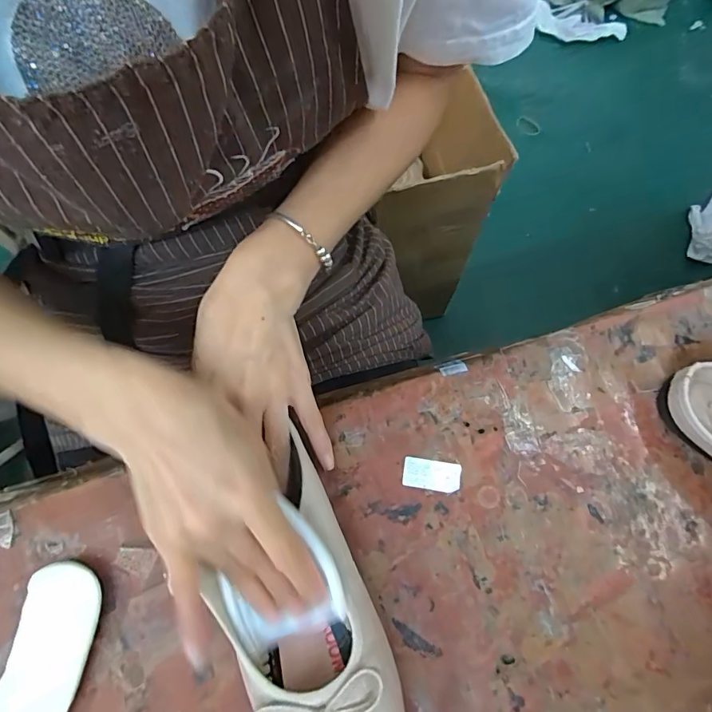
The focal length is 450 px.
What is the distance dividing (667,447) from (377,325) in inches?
10.11

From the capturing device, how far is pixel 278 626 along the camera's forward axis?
0.27 m

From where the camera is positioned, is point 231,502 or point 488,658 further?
point 488,658

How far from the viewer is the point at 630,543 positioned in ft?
1.00

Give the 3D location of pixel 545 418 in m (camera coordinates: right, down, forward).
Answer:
(0.141, 0.047, 0.333)

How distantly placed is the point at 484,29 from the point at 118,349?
0.941 feet

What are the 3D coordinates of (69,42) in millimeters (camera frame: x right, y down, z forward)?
(-109, -120, 171)

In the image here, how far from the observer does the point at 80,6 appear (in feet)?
0.54

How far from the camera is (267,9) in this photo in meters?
0.18

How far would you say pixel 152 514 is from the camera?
0.769ft

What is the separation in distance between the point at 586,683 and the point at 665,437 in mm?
174

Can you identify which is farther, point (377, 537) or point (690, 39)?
point (690, 39)

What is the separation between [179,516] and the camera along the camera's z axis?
0.23 m

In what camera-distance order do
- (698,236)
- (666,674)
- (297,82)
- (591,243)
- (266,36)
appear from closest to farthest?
1. (266,36)
2. (297,82)
3. (666,674)
4. (698,236)
5. (591,243)

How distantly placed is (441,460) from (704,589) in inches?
7.37

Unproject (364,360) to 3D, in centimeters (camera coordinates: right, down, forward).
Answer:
(0.8, 0.4, 43.5)

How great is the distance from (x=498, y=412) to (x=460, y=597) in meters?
0.13

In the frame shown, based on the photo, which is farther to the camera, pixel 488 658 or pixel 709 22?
pixel 709 22

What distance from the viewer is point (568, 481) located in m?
0.32

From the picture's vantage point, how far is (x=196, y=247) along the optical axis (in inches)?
12.88

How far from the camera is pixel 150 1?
16.7cm

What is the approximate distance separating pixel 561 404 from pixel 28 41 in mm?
361

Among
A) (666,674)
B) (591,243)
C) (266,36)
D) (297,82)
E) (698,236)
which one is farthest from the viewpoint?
(591,243)
